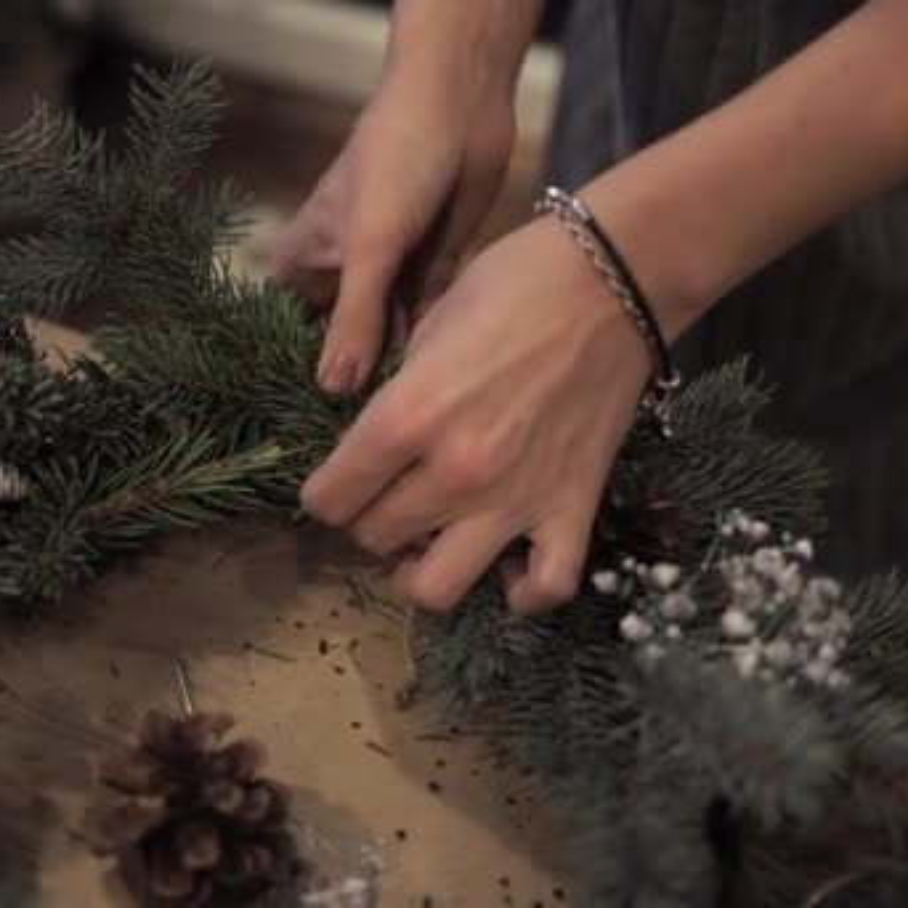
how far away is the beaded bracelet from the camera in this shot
Close to 20.3 inches.
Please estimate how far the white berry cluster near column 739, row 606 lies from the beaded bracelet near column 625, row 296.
About 3.2 inches.
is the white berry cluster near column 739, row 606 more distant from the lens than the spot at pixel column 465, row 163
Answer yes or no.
no
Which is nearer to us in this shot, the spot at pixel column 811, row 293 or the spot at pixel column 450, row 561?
The spot at pixel column 450, row 561, by the look of it.
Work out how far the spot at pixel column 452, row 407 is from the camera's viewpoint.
Maybe 19.9 inches.
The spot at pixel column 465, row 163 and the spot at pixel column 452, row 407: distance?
Just about 5.0 inches.
